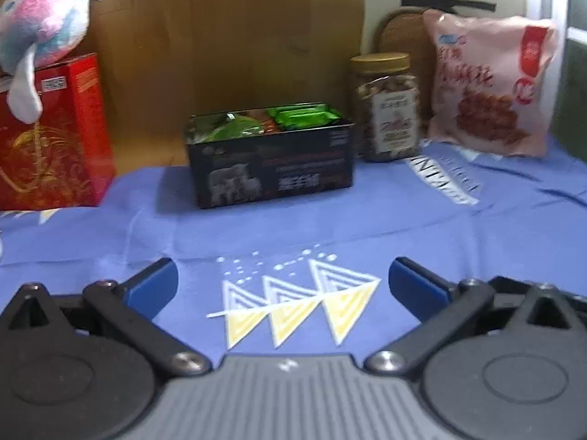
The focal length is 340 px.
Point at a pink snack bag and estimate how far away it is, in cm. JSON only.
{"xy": [492, 80], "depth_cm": 42.8}
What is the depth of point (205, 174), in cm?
37.4
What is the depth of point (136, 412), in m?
0.042
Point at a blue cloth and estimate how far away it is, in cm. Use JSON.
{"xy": [370, 220], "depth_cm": 35.4}
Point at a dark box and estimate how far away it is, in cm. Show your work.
Pixel: (275, 166)
Edges: (190, 163), (352, 140)
Span in the image = sqrt((352 - 190)**2 + (163 - 140)**2) = 164 px
Actual span ~ 19.2 cm
Distance from the camera = focal length * actual span / span in the image = 340 * 19.2 / 164 = 39.8 cm
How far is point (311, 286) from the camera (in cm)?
27.9
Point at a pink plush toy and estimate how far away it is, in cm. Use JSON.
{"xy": [35, 21], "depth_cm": 28.9}
